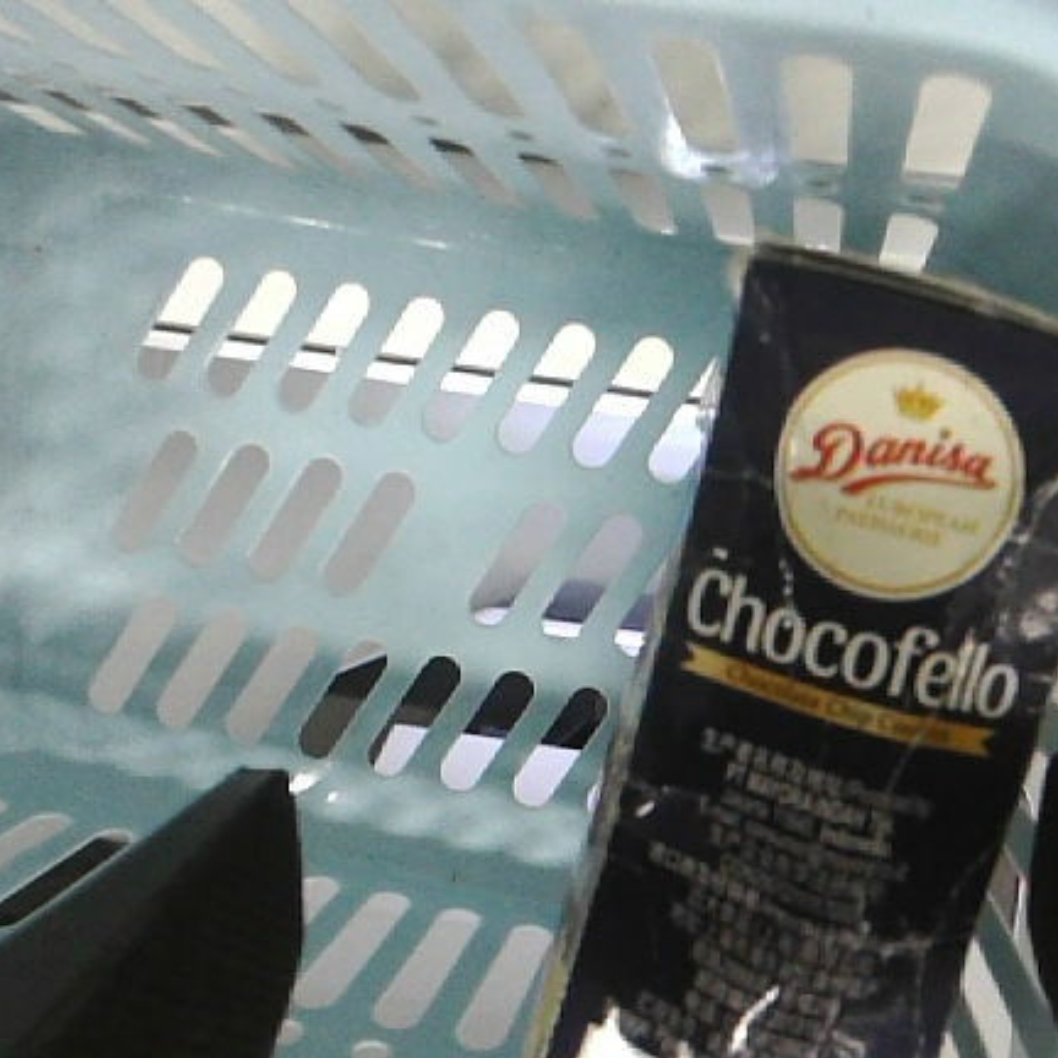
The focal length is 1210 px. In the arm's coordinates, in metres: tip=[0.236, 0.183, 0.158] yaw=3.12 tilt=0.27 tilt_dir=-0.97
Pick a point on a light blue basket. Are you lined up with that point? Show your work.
Light blue basket: pixel (157, 520)
Where the gripper would land: (662, 850)
Error right in the image ≈ -0.150 m
Error up in the image ≈ 0.007 m
Image right, in the arm's axes = (cos(yaw), sin(yaw)) = (cos(3.12), sin(3.12)) = (-1.000, 0.022)
Image up, in the arm's axes = (-sin(yaw), cos(yaw)) = (-0.022, -1.000)
Move = error right × image right + error up × image up = -0.150 × (-1.000, 0.022) + 0.007 × (-0.022, -1.000) = (0.150, -0.010) m
New position = tip + move = (0.236, 0.183) + (0.150, -0.010) = (0.386, 0.173) m
Length of the move = √(0.150² + (-0.010)²) = 0.150 m
Lined up (within 0.02 m)? 0.150 ≥ 0.02, so no
